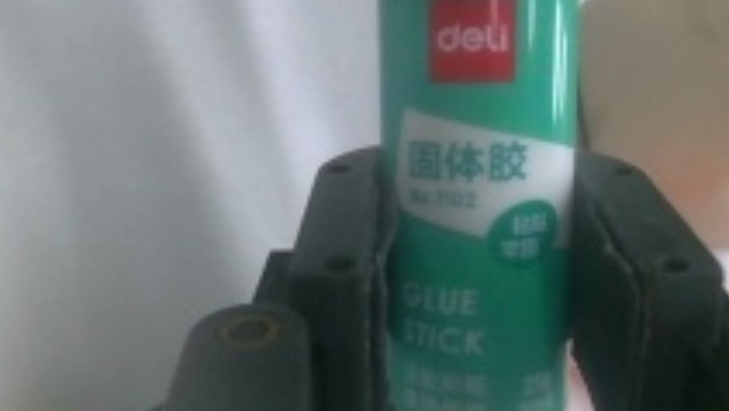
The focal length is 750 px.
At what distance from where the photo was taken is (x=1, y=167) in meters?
0.12

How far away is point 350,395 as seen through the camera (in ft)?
0.24

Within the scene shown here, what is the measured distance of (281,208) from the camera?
0.15m

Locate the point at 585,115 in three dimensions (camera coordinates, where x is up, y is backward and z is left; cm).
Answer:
(2.7, -22.0, -6.6)

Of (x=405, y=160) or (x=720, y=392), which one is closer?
(x=720, y=392)

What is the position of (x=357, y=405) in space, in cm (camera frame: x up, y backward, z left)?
(-1.9, -7.4, 0.1)

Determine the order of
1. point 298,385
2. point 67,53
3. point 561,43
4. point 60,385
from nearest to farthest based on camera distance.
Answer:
1. point 298,385
2. point 561,43
3. point 60,385
4. point 67,53

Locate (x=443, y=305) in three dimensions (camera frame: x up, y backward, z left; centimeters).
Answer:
(-1.2, -8.8, -0.9)

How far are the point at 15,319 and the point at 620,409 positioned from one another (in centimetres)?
8.9

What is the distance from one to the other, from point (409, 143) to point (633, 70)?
142 millimetres

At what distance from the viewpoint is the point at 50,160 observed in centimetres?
13.0

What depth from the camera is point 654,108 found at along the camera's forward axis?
19.7 cm

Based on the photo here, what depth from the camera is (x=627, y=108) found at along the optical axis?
0.675ft

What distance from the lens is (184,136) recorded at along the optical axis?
0.15 m

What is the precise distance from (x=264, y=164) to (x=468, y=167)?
7.8 cm

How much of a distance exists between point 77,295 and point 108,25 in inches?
2.12

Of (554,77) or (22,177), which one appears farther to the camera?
(22,177)

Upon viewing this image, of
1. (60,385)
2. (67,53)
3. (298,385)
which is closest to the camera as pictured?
(298,385)

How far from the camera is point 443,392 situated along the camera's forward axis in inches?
3.59

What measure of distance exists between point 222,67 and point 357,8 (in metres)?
0.05

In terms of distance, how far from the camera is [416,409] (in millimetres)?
94

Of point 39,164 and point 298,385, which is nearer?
point 298,385

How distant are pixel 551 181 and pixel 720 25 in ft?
0.42
